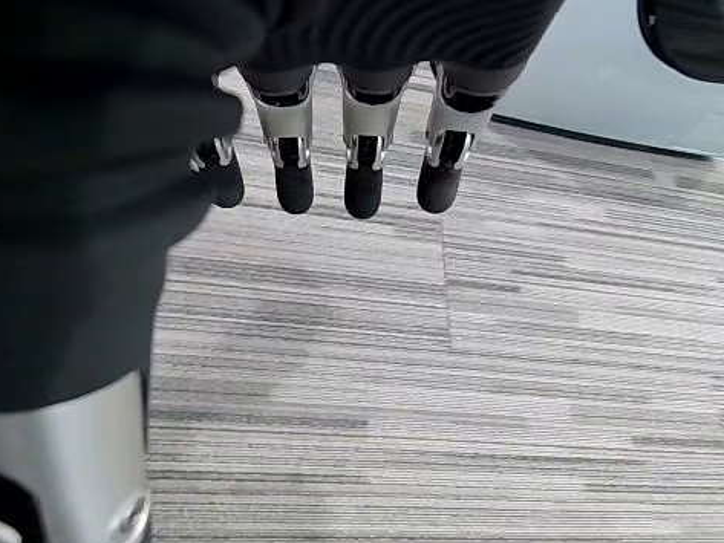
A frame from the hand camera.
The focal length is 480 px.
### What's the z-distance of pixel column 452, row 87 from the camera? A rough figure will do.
4 in from the camera.

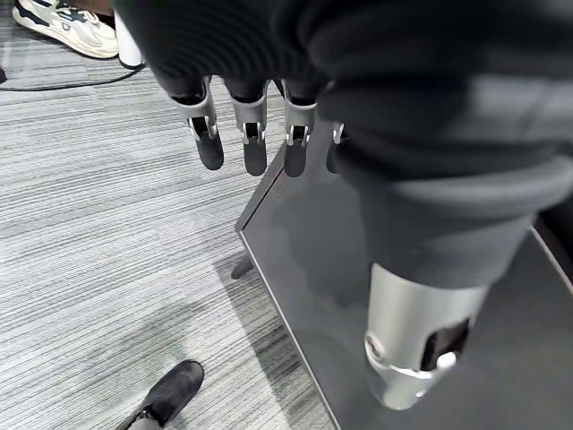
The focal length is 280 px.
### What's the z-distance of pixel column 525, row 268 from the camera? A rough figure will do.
6 in from the camera.

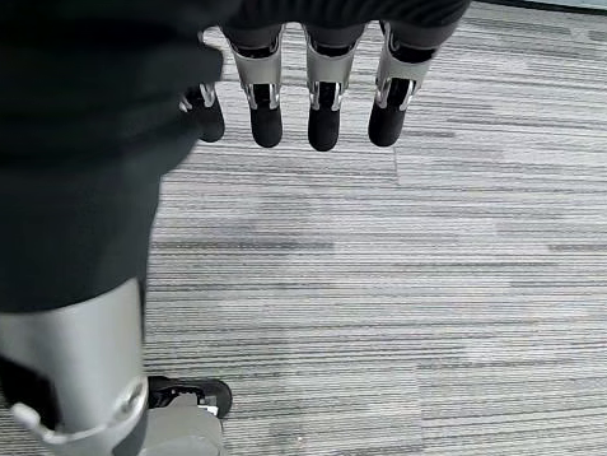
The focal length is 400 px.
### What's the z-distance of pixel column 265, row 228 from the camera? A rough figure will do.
26 in from the camera.

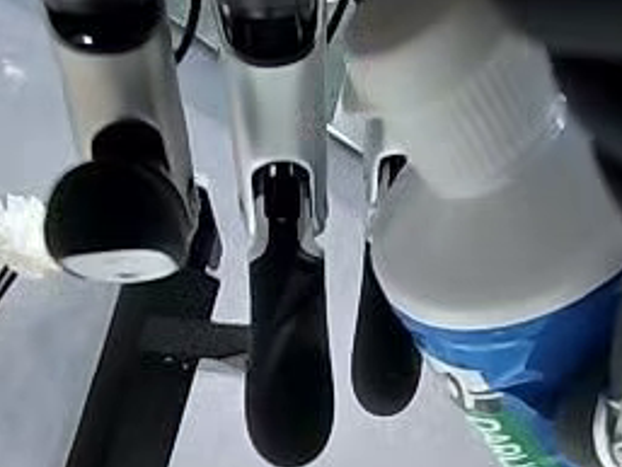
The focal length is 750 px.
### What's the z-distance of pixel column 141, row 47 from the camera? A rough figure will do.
5 in from the camera.

